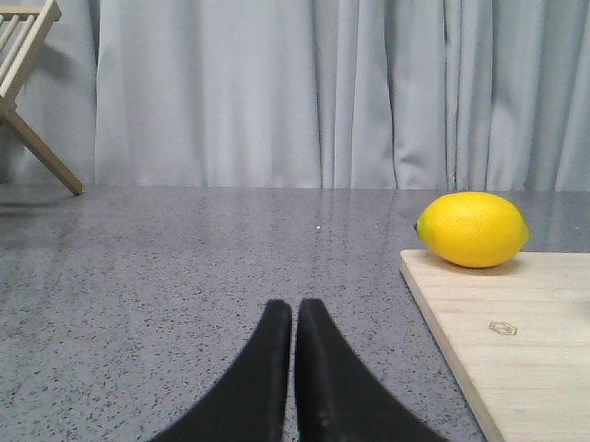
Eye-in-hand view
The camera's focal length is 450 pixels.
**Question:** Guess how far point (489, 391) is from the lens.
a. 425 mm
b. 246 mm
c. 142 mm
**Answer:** b

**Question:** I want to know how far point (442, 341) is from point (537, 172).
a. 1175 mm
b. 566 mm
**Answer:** b

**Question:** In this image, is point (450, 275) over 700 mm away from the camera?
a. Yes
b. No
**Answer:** b

